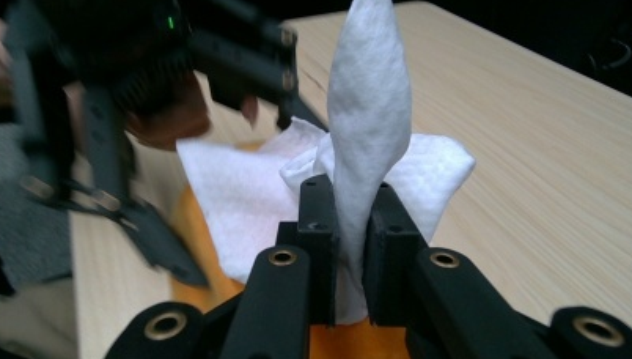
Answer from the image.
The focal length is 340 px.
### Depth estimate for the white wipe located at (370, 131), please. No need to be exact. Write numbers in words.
Seven centimetres.

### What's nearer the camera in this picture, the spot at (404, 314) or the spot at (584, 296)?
The spot at (404, 314).

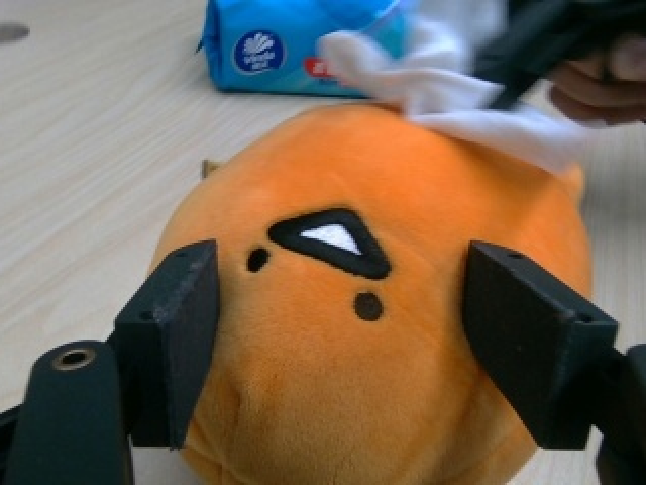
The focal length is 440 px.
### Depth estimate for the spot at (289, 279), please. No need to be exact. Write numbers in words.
Nine centimetres.

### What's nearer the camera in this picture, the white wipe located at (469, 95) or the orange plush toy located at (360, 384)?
The orange plush toy.

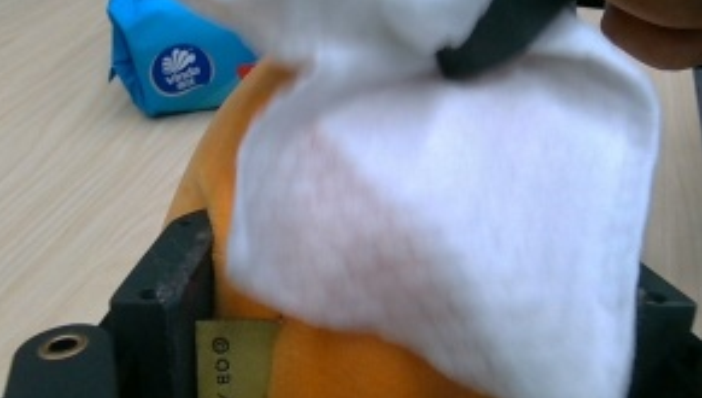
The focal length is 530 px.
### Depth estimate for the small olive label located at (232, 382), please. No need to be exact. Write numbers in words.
Eight centimetres.

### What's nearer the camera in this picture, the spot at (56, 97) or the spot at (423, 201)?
The spot at (423, 201).

